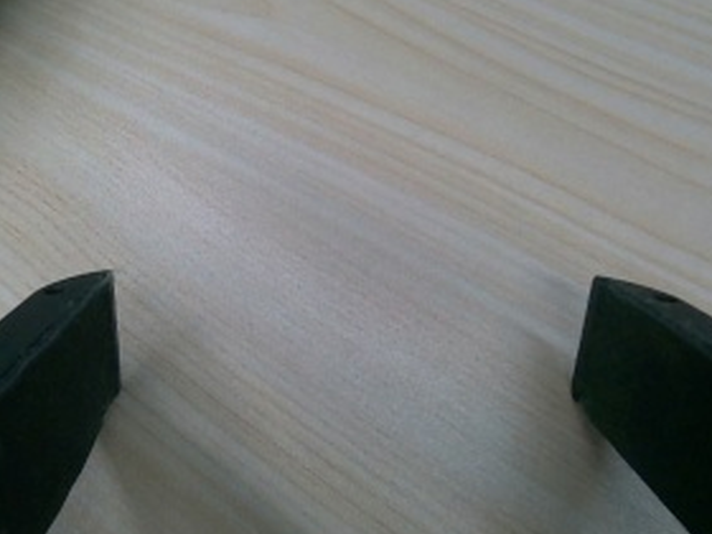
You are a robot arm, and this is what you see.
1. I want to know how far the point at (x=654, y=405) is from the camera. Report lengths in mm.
77 mm
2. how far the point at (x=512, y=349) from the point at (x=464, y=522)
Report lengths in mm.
33 mm
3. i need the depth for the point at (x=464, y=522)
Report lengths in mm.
94 mm
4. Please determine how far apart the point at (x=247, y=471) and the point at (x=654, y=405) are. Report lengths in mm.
62 mm
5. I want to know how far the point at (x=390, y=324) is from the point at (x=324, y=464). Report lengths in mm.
29 mm
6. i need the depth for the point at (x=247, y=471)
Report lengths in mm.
94 mm
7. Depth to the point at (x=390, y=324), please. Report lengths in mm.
109 mm
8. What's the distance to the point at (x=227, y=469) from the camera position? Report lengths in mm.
93 mm
